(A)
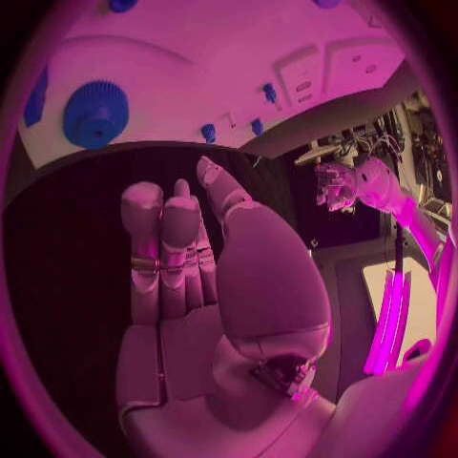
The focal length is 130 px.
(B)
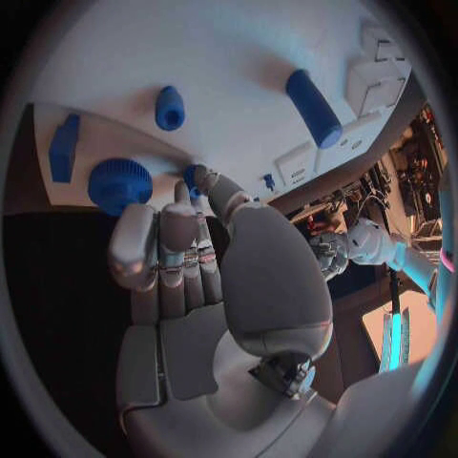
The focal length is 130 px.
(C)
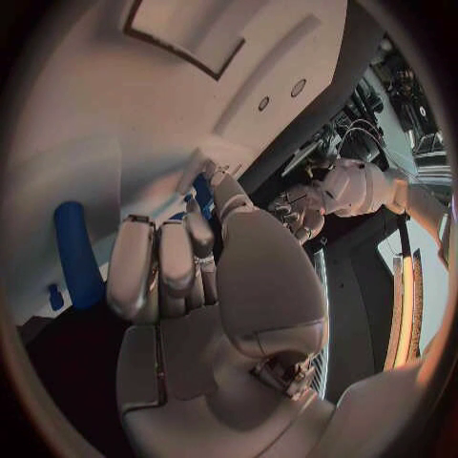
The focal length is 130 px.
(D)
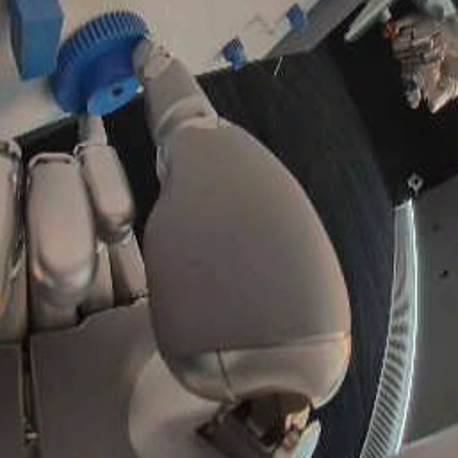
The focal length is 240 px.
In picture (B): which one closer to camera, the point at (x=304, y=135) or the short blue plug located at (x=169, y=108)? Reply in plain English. Out of the point at (x=304, y=135) and the short blue plug located at (x=169, y=108), closest to the camera is the short blue plug located at (x=169, y=108).
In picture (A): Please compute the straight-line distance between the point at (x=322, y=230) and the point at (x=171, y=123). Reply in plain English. The segment joining the point at (x=322, y=230) and the point at (x=171, y=123) has a length of 301.1 cm.
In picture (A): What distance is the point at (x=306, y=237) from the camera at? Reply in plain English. The photo places the point at (x=306, y=237) at a depth of 256.6 cm.
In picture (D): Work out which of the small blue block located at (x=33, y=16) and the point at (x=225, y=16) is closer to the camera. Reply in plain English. Between the small blue block located at (x=33, y=16) and the point at (x=225, y=16), the one closer to the camera is the small blue block located at (x=33, y=16).
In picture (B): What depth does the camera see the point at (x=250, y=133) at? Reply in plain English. The point at (x=250, y=133) appears at a camera distance of 9.4 cm.
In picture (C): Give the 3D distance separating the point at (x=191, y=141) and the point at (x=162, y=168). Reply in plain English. Straight-line distance, the point at (x=191, y=141) to the point at (x=162, y=168): 2.9 cm.
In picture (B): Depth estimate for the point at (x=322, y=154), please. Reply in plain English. The point at (x=322, y=154) appears at a camera distance of 15.2 cm.
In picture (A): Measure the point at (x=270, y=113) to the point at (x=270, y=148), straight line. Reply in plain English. From the point at (x=270, y=113) to the point at (x=270, y=148) it is 26.9 cm.
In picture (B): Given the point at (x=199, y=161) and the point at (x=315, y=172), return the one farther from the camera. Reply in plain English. Of the pair the point at (x=199, y=161) and the point at (x=315, y=172), the one farther out is the point at (x=315, y=172).
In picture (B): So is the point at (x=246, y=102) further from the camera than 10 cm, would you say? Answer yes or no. No.
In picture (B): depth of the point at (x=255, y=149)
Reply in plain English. Measured from the camera, the point at (x=255, y=149) is 11.9 cm away.
